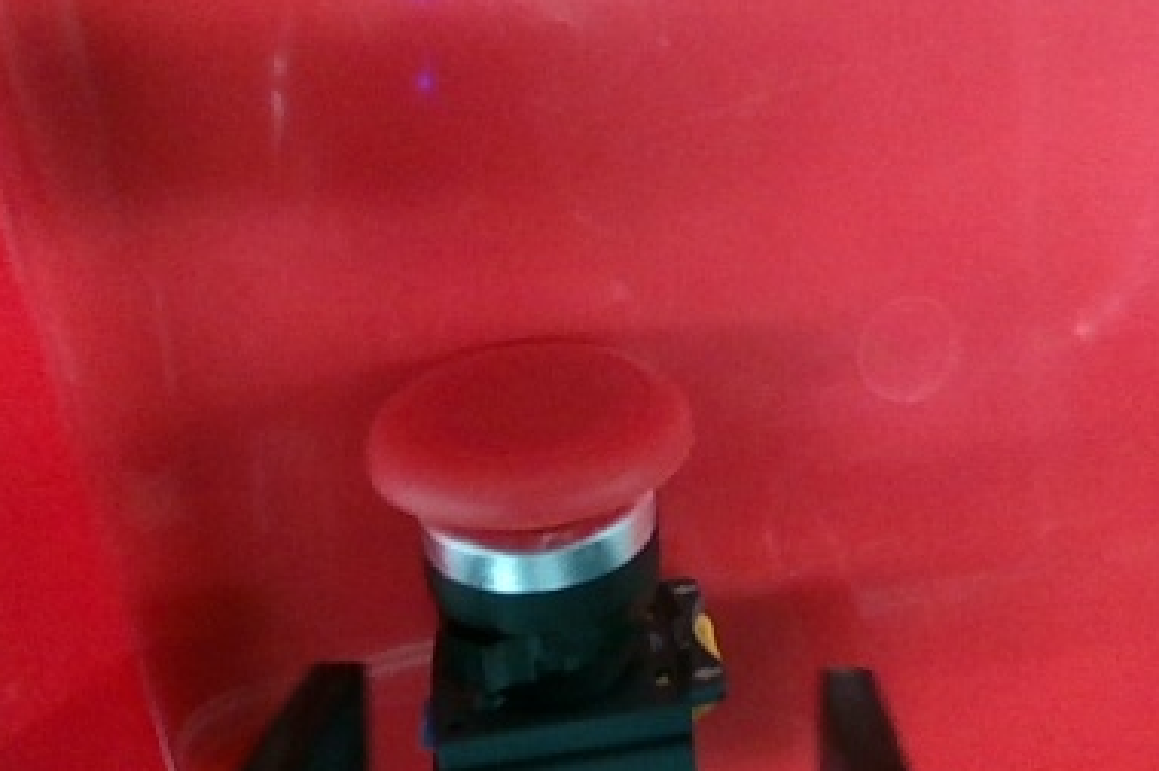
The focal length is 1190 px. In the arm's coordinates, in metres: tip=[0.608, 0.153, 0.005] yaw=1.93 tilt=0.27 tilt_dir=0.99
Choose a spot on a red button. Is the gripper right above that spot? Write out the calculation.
Red button: at (565, 665)
Spot straight below the gripper: (590, 722)
Gap right in the image ≈ -0.004 m
Gap up in the image ≈ 0.023 m
Image right, in the arm's axes = (cos(yaw), sin(yaw)) = (cos(1.93), sin(1.93)) = (-0.352, 0.936)
Image up, in the arm's axes = (-sin(yaw), cos(yaw)) = (-0.936, -0.352)
Move = gap right · image right + gap up · image up = -0.004 · (-0.352, 0.936) + 0.023 · (-0.936, -0.352) = (-0.020, -0.012) m
New position = tip + move = (0.608, 0.153) + (-0.020, -0.012) = (0.588, 0.141) m
Length of the move = √((-0.020)² + (-0.012)²) = 0.023 m
Lined up (within 0.02 m)? 0.023 ≥ 0.02, so no
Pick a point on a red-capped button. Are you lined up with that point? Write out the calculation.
Red-capped button: at (547, 571)
Spot straight below the gripper: (590, 722)
Gap right in the image ≈ -0.005 m
Gap up in the image ≈ 0.037 m
Image right, in the arm's axes = (cos(yaw), sin(yaw)) = (cos(1.93), sin(1.93)) = (-0.352, 0.936)
Image up, in the arm's axes = (-sin(yaw), cos(yaw)) = (-0.936, -0.352)
Move = gap right · image right + gap up · image up = -0.005 · (-0.352, 0.936) + 0.037 · (-0.936, -0.352) = (-0.033, -0.018) m
New position = tip + move = (0.608, 0.153) + (-0.033, -0.018) = (0.575, 0.135) m
Length of the move = √((-0.033)² + (-0.018)²) = 0.038 m
Lined up (within 0.02 m)? 0.038 ≥ 0.02, so no
